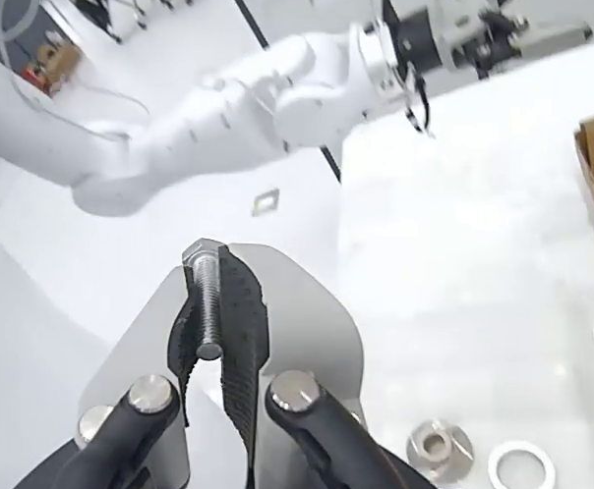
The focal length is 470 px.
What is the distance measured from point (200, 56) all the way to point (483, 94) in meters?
2.332

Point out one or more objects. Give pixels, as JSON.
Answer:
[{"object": "ring", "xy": [520, 470]}, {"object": "threaded steel bolt", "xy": [207, 302]}]

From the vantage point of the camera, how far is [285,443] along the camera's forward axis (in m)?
0.081

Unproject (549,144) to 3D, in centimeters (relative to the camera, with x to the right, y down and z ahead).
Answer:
(29.6, -11.8, 59.1)

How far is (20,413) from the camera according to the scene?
1.037 ft

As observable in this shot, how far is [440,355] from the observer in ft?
1.598

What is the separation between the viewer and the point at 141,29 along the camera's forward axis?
348.3cm

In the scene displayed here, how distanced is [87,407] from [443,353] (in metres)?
0.452

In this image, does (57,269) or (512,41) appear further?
(57,269)

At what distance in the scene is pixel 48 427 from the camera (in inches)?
13.17

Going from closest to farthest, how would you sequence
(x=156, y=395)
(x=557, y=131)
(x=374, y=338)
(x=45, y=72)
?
(x=156, y=395)
(x=374, y=338)
(x=557, y=131)
(x=45, y=72)

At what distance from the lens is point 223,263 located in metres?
0.122

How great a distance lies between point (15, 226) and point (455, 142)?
2.928 m

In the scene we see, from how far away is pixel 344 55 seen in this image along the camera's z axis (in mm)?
449

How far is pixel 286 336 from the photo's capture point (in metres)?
0.098

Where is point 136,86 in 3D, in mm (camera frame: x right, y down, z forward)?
(-1045, -995, 2971)

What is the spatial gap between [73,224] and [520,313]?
2.515 metres
